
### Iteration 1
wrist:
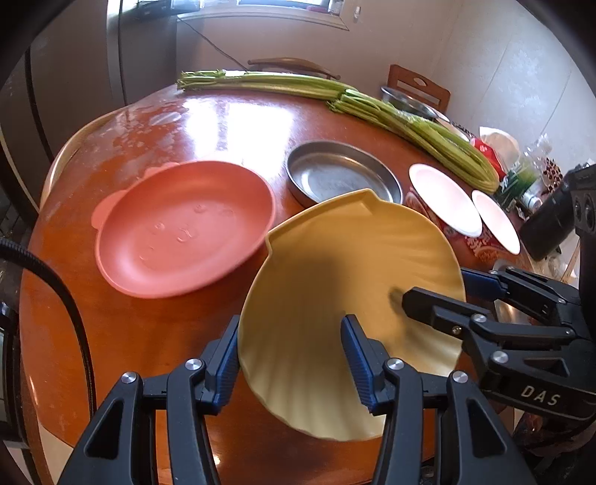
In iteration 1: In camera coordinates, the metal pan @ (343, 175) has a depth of 26.5 cm.
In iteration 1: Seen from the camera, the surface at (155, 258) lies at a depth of 16.2 cm.

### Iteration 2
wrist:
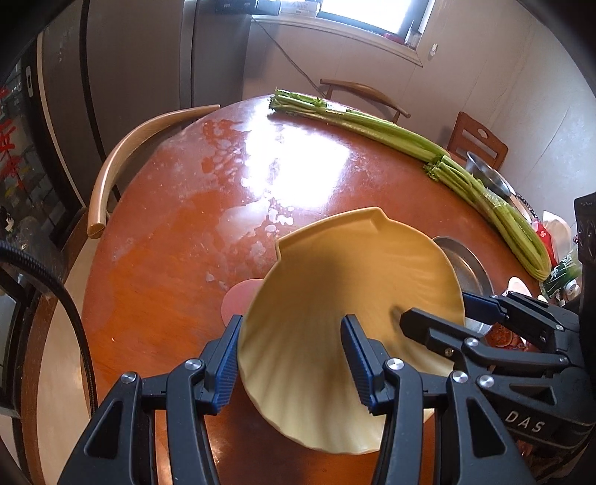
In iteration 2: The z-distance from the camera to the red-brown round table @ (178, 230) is 20.5 cm.
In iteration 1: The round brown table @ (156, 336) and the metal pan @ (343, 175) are 25.9 cm apart.
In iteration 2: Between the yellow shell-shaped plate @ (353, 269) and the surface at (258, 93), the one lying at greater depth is the surface at (258, 93).
